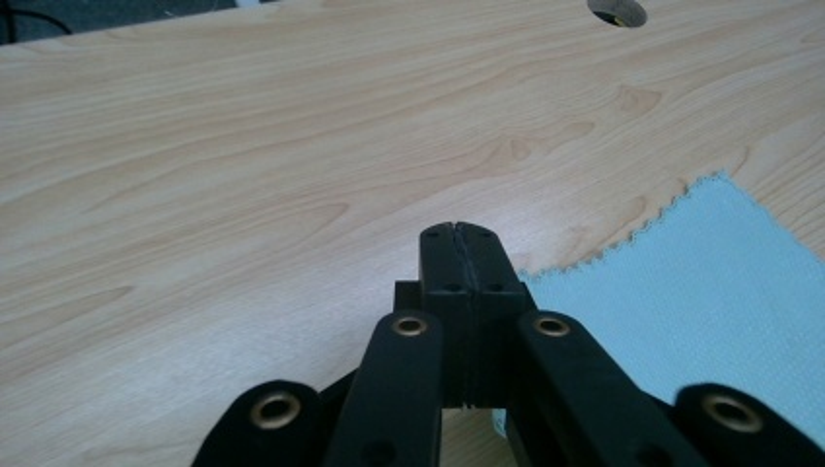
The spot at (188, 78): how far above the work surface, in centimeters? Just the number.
0.0

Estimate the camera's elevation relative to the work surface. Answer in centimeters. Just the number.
17.4

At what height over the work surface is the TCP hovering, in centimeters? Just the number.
7.5

